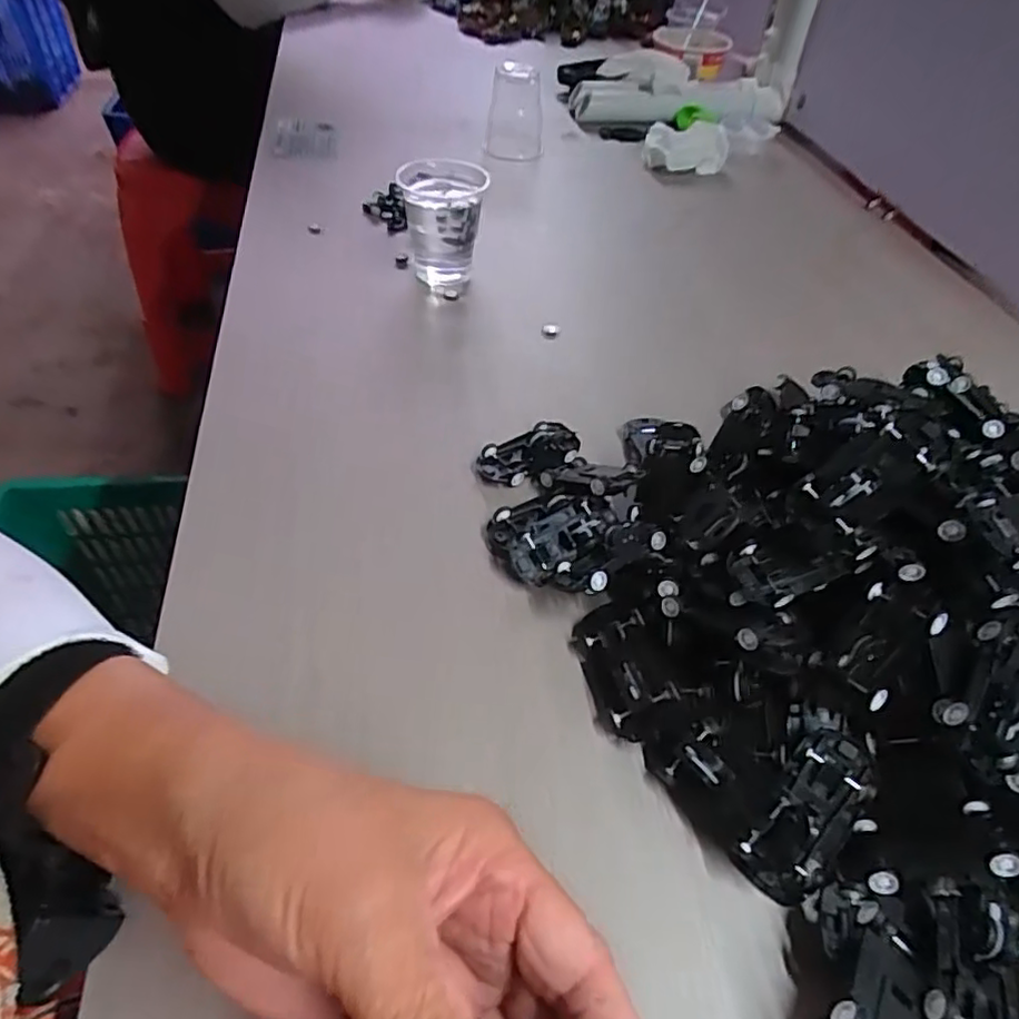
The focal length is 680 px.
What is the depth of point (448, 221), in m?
0.483
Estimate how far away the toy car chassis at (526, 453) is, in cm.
39.7
